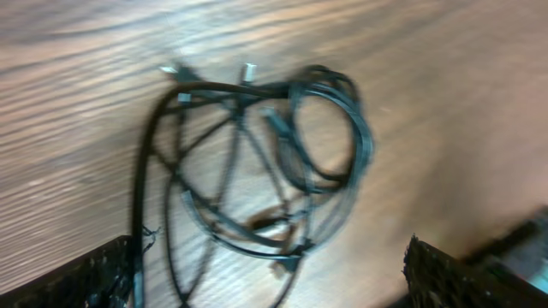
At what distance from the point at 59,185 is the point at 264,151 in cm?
15.1

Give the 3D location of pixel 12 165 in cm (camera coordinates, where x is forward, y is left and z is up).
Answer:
(18.5, 17.6, -0.7)

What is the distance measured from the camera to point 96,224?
8.24 inches

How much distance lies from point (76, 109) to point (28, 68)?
0.113 feet

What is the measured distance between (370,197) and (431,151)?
0.274 ft

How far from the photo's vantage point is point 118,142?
201mm

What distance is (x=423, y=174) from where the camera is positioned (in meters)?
0.298

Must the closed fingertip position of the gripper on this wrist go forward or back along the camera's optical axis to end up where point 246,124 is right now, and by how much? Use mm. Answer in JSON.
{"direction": "forward", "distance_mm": 131}

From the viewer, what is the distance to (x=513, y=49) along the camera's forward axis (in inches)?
11.61

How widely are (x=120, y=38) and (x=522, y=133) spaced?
0.431 meters

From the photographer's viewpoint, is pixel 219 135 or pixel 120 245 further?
pixel 219 135

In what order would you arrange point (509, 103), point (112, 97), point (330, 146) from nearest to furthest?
1. point (112, 97)
2. point (330, 146)
3. point (509, 103)

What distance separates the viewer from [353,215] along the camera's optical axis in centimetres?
28.1

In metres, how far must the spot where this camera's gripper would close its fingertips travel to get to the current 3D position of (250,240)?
0.164

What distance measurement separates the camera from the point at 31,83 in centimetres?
17.7

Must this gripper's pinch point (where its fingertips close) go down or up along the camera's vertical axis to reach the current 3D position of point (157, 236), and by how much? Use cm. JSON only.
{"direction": "down", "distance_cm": 3.3}

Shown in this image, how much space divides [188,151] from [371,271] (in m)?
0.237

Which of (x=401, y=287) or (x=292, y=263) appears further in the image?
(x=401, y=287)

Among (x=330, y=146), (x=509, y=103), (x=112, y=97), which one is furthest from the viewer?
(x=509, y=103)

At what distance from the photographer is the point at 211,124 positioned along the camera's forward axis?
21.8 cm

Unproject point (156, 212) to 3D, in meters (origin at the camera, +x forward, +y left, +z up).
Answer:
(0.221, 0.095, -0.046)

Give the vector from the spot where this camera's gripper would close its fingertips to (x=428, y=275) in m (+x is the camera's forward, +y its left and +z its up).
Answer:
(-0.013, -0.047, -0.002)

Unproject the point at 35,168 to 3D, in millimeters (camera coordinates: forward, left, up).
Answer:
(189, 164, -10)

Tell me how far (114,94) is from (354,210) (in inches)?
9.20

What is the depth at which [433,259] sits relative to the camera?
8.0 cm

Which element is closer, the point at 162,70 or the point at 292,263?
the point at 162,70

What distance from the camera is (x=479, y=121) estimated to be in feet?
1.000
